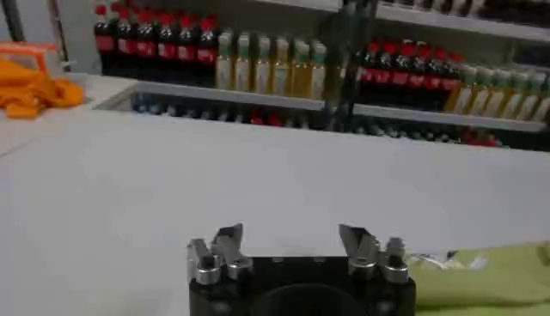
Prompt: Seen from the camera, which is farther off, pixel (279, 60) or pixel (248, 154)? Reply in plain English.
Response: Pixel (279, 60) is the more distant one.

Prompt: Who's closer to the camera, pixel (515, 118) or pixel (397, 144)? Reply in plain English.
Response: The closer one is pixel (397, 144).

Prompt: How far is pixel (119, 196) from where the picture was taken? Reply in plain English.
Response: Pixel (119, 196) sits about 350 mm away.

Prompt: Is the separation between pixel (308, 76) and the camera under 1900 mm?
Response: yep

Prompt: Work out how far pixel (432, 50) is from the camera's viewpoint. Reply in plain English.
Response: Around 1105 mm.

